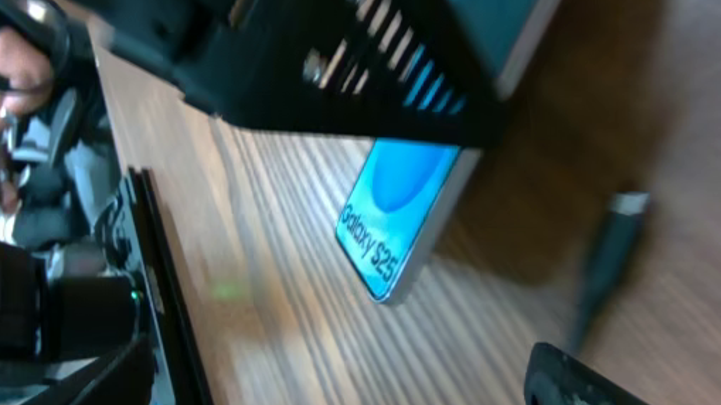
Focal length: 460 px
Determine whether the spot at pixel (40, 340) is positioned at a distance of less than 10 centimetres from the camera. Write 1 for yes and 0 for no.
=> 0
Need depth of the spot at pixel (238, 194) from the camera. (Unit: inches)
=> About 12.5 inches.
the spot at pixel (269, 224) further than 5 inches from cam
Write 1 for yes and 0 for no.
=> 1
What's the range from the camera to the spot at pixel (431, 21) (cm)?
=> About 11.1 centimetres.
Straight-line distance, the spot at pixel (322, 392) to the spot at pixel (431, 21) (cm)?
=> About 19.6 centimetres.
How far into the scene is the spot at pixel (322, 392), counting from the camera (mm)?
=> About 240 millimetres.
